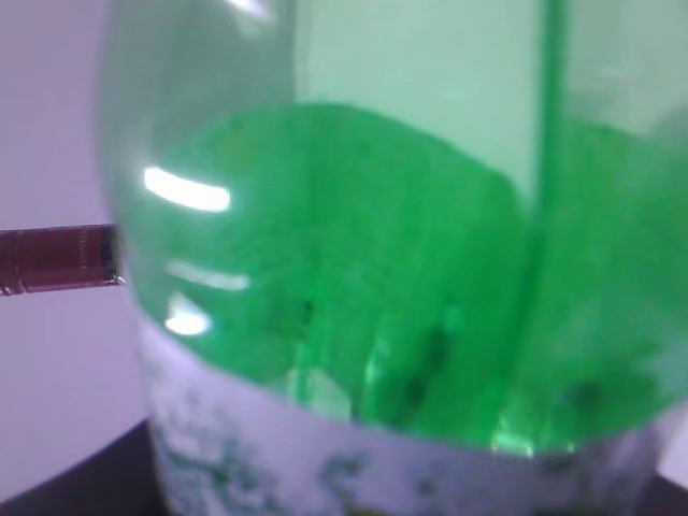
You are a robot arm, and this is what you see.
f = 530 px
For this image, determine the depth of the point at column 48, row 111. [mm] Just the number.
343

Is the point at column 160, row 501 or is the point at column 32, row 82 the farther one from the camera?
point at column 32, row 82

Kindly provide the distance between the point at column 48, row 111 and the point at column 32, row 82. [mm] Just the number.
19

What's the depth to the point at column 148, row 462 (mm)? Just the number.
73

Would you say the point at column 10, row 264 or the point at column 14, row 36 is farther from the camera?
point at column 14, row 36

